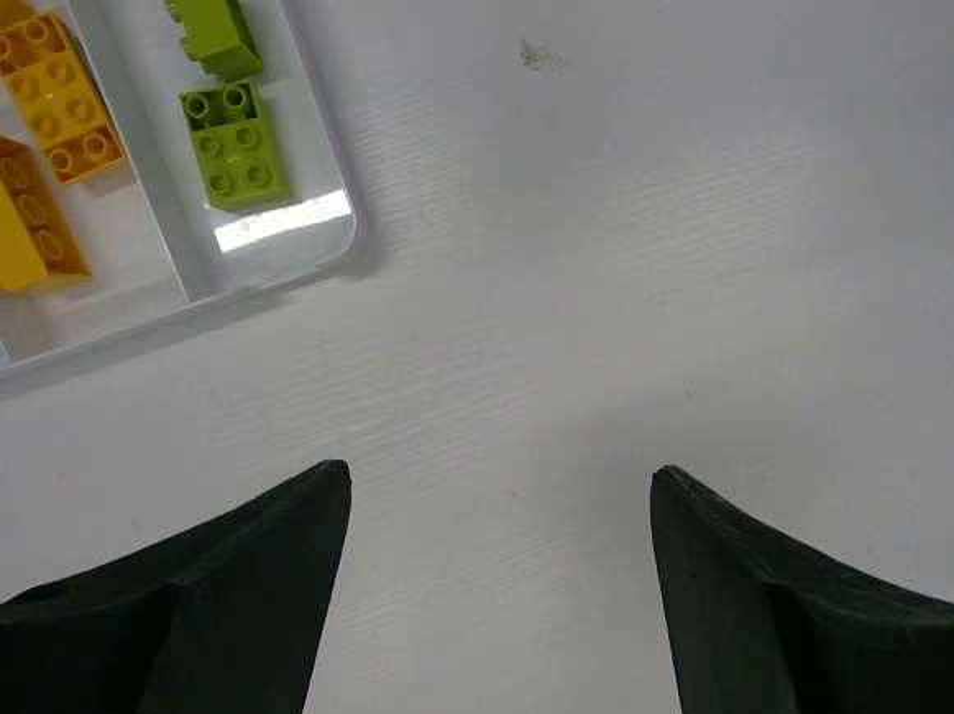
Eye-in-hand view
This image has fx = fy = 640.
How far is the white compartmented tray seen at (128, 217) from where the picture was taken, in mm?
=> 289 mm
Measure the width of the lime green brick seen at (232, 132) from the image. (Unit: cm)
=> 3.4 cm
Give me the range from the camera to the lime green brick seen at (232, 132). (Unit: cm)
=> 26.8 cm
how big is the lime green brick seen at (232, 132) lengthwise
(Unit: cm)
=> 5.0 cm
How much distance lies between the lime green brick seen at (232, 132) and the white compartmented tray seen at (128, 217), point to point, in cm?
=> 6.7 cm
